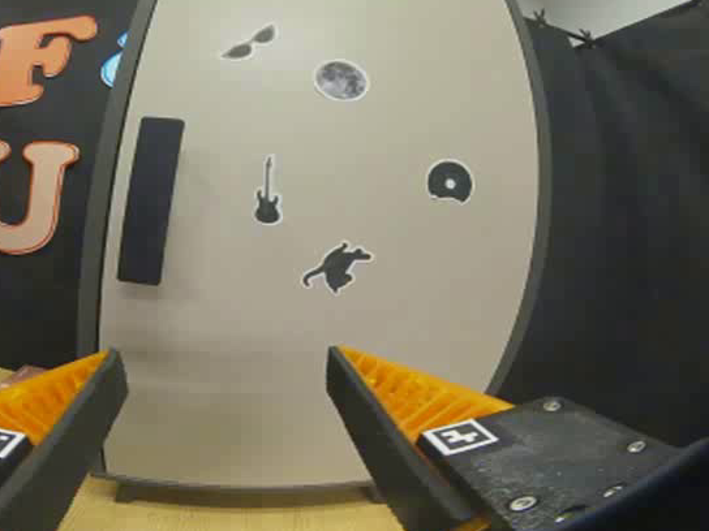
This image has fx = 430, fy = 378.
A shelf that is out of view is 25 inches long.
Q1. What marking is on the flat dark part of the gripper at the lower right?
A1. It has a square black-and-white marker printed on it.

Q2. Report the depth value at the pale door located at column 325, row 237.
A2. 0.332 m.

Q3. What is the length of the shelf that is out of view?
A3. 25 inches

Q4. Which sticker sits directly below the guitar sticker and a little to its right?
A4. A dark animal-shaped sticker with a long curled tail is below the guitar.

Q5. How far is the point at column 253, row 176 from me, looking through this camera?
A5. 0.309 m.

Q6. is the point at column 283, row 173 further away than 0.8 m from cam
Yes or no?
A6. No.

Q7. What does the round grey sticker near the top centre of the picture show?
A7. The moon

Q8. Camera distance of the point at column 257, row 212?
A8. 0.313 m.

